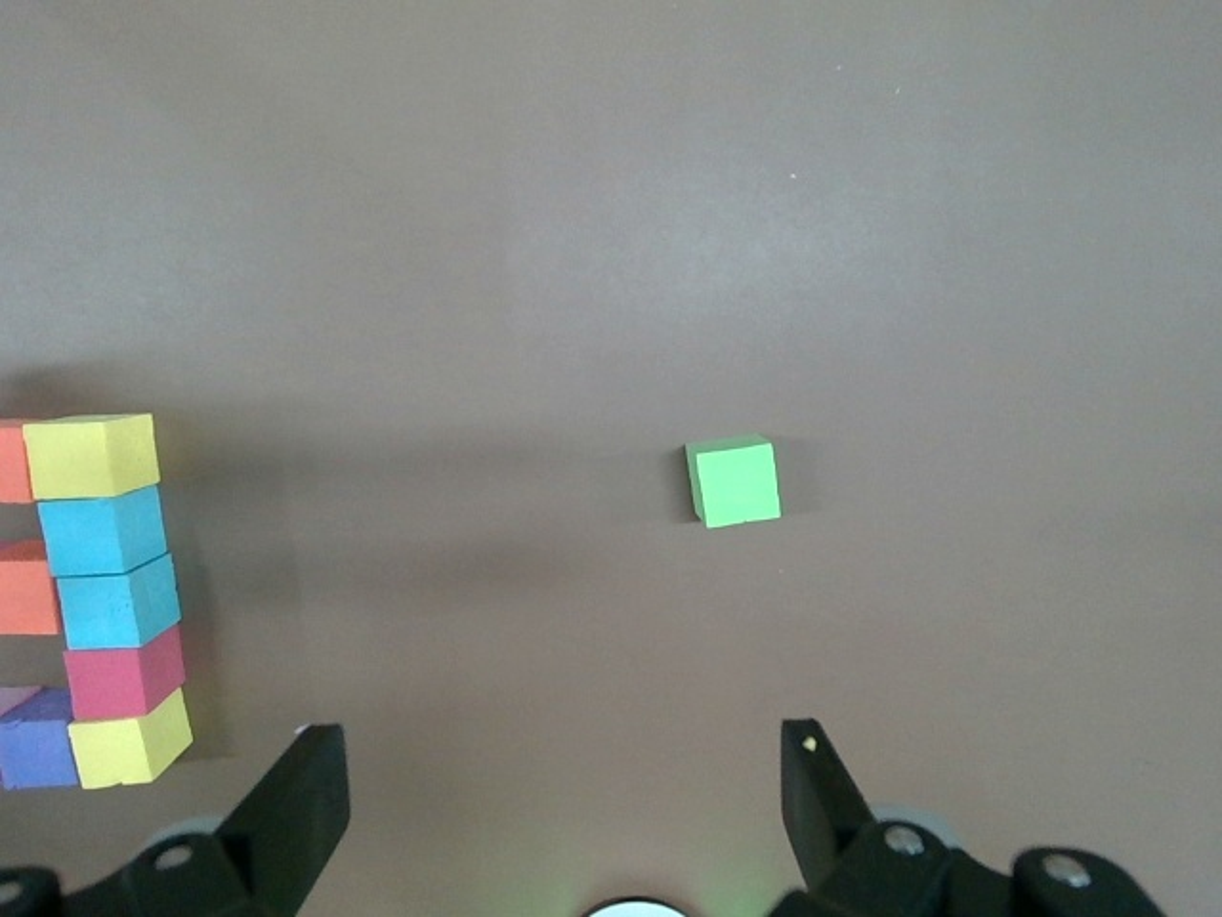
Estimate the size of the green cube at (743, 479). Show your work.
Real size ~ 6.6 cm
Edge pixels: (691, 487), (776, 475)
Size in the image = sqrt((776 - 691)**2 + (487 - 475)**2) = 86 px
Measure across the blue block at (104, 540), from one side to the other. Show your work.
Real size ~ 5.9 cm
Edge pixels: (99, 499), (109, 573)
Size in the image = sqrt((109 - 99)**2 + (573 - 499)**2) = 75 px
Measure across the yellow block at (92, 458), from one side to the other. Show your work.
Real size ~ 6.1 cm
Edge pixels: (87, 417), (97, 496)
Size in the image = sqrt((97 - 87)**2 + (496 - 417)**2) = 80 px
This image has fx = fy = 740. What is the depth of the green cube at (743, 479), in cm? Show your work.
Depth = focal length * real size / size in the image = 740 * 6.6 / 86 = 56.8 cm
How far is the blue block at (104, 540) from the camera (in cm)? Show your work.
Depth = focal length * real size / size in the image = 740 * 5.9 / 75 = 58.2 cm
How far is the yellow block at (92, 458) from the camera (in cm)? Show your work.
Depth = focal length * real size / size in the image = 740 * 6.1 / 80 = 56.4 cm
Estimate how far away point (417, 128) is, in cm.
57.4
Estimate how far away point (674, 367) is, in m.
0.609
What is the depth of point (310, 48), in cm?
56.3
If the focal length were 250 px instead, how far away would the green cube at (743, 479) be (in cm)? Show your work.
Depth = focal length * real size / size in the image = 250 * 6.6 / 86 = 19.2 cm
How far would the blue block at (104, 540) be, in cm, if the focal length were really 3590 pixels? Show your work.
Depth = focal length * real size / size in the image = 3590 * 5.9 / 75 = 282.4 cm
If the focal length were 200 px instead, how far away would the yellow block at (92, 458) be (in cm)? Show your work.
Depth = focal length * real size / size in the image = 200 * 6.1 / 80 = 15.2 cm
